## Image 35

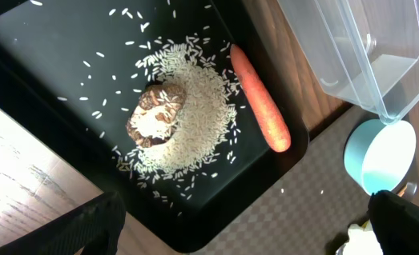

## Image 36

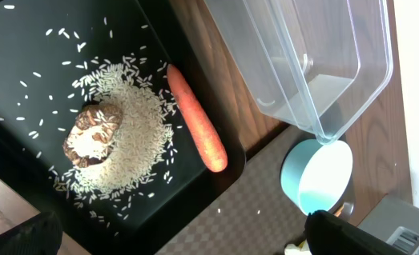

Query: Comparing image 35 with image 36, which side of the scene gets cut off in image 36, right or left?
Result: left
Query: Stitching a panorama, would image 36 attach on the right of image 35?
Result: yes
